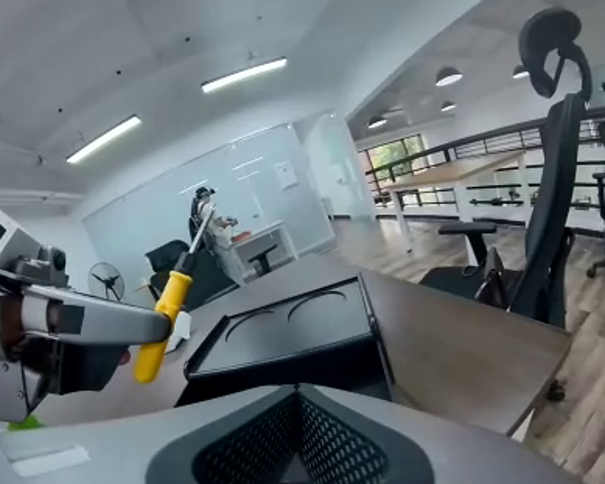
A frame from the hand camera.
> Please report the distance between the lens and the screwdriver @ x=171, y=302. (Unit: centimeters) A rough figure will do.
17 cm
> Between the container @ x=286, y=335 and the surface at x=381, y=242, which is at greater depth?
the surface at x=381, y=242
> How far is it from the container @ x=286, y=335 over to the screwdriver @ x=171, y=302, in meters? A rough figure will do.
0.14 m
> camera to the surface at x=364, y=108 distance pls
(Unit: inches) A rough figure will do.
156 in
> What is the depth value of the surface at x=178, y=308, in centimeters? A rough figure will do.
17 cm
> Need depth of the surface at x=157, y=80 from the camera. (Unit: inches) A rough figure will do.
114 in
